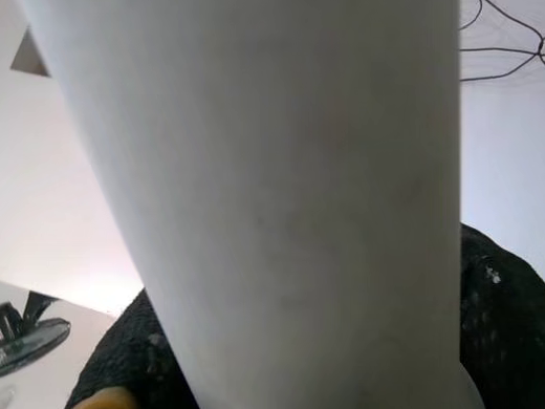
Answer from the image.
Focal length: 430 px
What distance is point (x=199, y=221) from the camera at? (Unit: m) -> Point (x=199, y=221) sits about 0.058 m away.
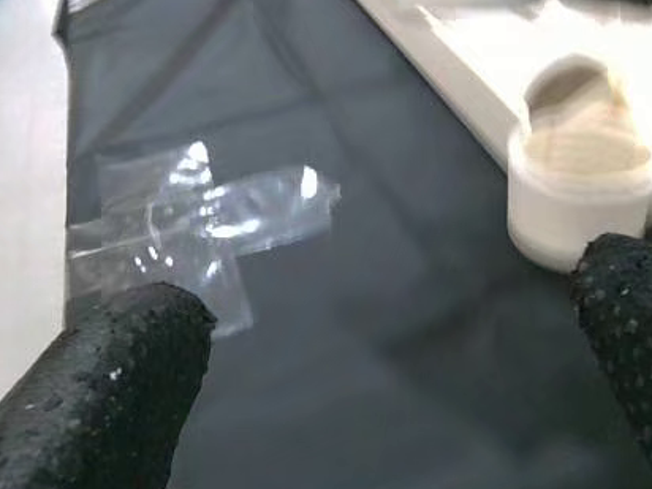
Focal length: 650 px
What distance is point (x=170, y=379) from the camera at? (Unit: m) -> Point (x=170, y=379) sits about 0.085 m away.
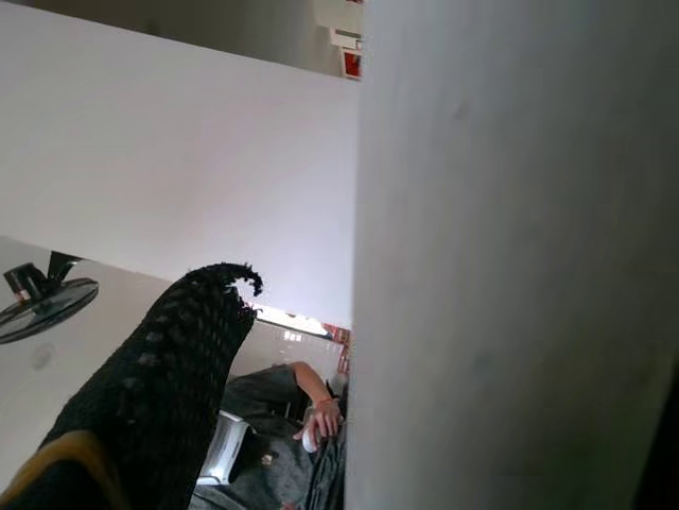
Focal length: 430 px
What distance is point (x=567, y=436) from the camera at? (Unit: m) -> Point (x=567, y=436) sits about 0.055 m away.
